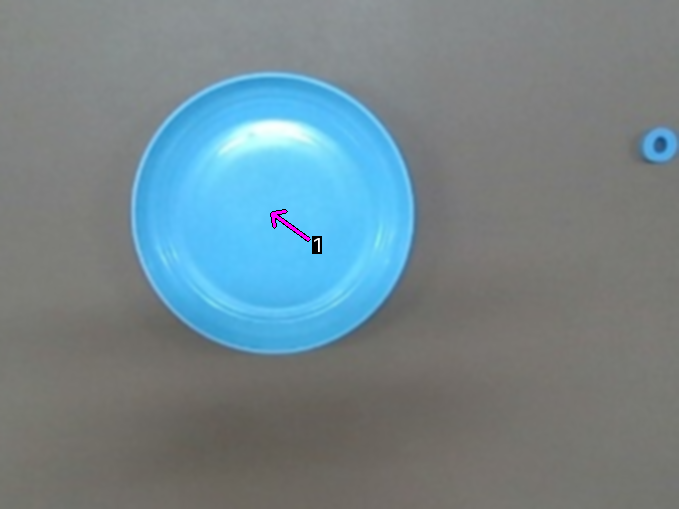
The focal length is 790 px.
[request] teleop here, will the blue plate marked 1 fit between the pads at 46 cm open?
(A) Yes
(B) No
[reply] A
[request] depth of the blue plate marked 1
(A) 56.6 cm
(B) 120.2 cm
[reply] A
